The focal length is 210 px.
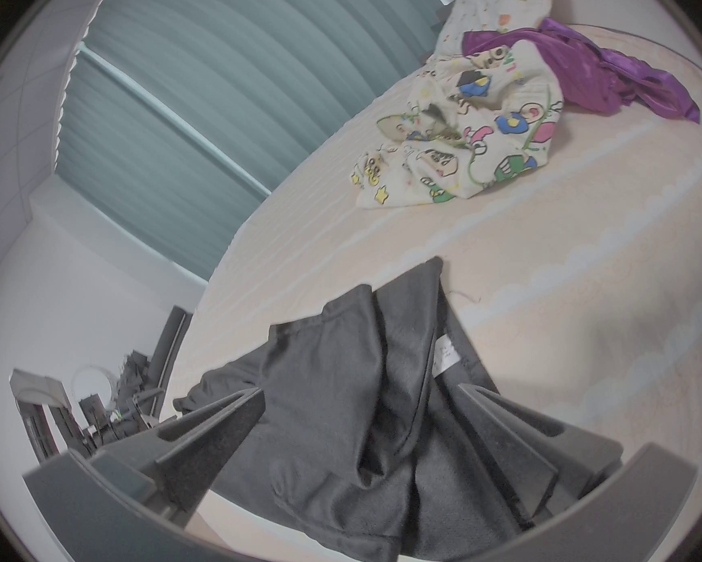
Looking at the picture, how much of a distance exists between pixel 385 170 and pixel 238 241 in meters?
1.072

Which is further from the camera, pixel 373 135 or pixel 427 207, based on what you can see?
pixel 373 135

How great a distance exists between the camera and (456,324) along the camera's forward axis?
5.03 inches

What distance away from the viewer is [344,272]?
0.243 m

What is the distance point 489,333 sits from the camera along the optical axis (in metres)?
0.113

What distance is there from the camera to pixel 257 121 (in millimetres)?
1136

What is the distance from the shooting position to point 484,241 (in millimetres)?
145

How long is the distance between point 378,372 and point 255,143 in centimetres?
166.7

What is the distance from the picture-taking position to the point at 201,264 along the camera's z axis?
2.074 meters

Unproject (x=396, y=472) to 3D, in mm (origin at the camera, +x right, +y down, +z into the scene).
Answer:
(25, 108, 91)

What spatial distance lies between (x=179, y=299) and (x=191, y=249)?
62.3cm

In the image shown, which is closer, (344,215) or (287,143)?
(344,215)

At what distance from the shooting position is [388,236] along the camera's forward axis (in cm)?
22.4

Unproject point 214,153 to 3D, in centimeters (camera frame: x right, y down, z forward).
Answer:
(-101.7, -94.7, 125.0)

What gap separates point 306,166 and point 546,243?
98.8cm

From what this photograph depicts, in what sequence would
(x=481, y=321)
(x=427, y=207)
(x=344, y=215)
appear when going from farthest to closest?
(x=344, y=215), (x=427, y=207), (x=481, y=321)

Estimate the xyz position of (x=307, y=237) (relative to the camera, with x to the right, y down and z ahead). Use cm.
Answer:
(-8.0, -8.1, 37.9)

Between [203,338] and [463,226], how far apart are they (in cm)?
74.7

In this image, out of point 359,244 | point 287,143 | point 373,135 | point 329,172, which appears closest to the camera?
point 359,244

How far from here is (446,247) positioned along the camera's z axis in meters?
0.167

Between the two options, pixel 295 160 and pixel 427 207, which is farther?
pixel 295 160

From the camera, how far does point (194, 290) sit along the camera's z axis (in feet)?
7.103

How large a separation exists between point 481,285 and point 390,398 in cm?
9.7
